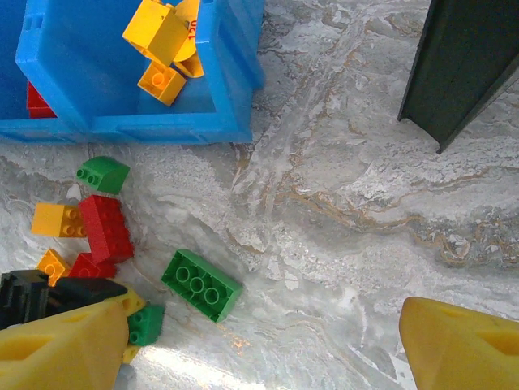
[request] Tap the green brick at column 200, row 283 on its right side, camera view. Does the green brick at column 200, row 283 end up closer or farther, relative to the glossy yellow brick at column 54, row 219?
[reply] closer
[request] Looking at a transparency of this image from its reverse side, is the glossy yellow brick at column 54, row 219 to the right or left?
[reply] right
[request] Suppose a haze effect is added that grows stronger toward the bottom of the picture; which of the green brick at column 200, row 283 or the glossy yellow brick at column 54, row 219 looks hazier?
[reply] the green brick
